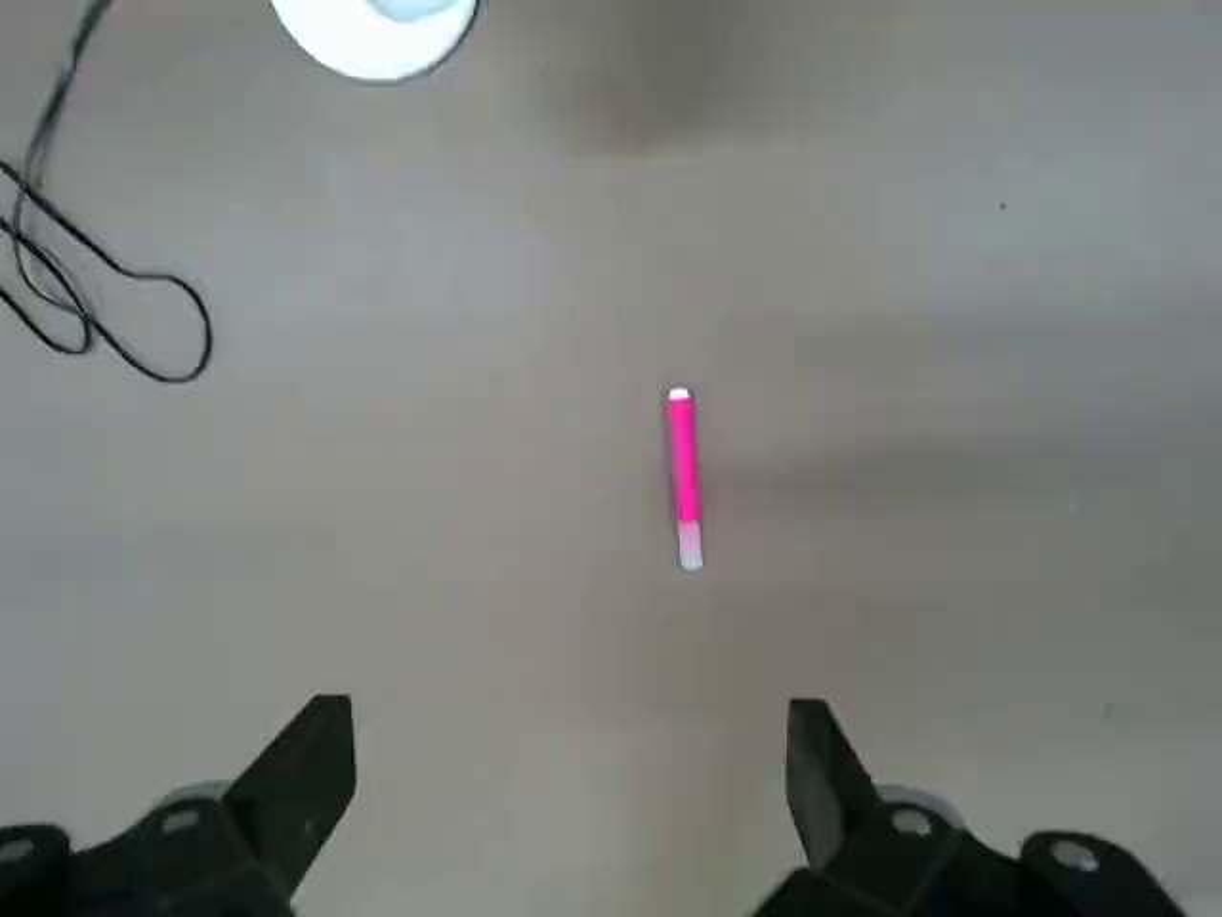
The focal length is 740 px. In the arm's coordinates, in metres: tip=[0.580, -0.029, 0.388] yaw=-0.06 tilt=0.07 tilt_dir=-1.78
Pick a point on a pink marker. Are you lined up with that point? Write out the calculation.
Pink marker: at (684, 476)
Where the gripper would land: (617, 433)
Gap right in the picture ≈ 0.048 m
Gap up in the picture ≈ -0.030 m
Picture right, in the arm's axes = (cos(yaw), sin(yaw)) = (cos(-0.06), sin(-0.06)) = (0.998, -0.060)
Picture up, in the arm's axes = (-sin(yaw), cos(yaw)) = (0.060, 0.998)
Move = gap right · picture right + gap up · picture up = 0.048 · (0.998, -0.060) + (-0.030) · (0.060, 0.998) = (0.046, -0.033) m
Target = tip + move = (0.580, -0.029) + (0.046, -0.033) = (0.626, -0.062) m
Length of the move = √(0.046² + (-0.033)²) = 0.057 m
Lined up (within 0.02 m)? 0.057 ≥ 0.02, so no
